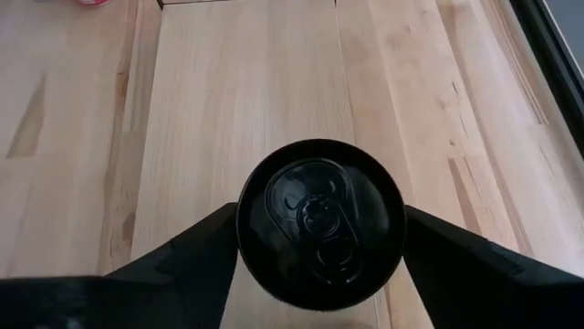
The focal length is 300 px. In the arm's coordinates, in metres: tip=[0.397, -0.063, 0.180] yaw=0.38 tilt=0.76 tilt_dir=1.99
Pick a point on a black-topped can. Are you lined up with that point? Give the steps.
Black-topped can: pixel (321, 222)
Going straight down, the gripper lands at: (326, 214)
Gap right in the image ≈ -0.002 m
Gap up in the image ≈ -0.006 m
Image right, in the arm's axes = (cos(yaw), sin(yaw)) = (cos(0.38), sin(0.38)) = (0.929, 0.371)
Image up, in the arm's axes = (-sin(yaw), cos(yaw)) = (-0.371, 0.929)
Move = gap right * image right + gap up * image up = -0.002 * (0.929, 0.371) + (-0.006) * (-0.371, 0.929) = (0.000, -0.006) m
Target = tip + move = (0.397, -0.063) + (0.000, -0.006) = (0.397, -0.069) m
Distance to move = sqrt(0.000^2 + (-0.006)^2) = 0.006 m
Lined up (within 0.02 m)? 0.006 < 0.02, so yes
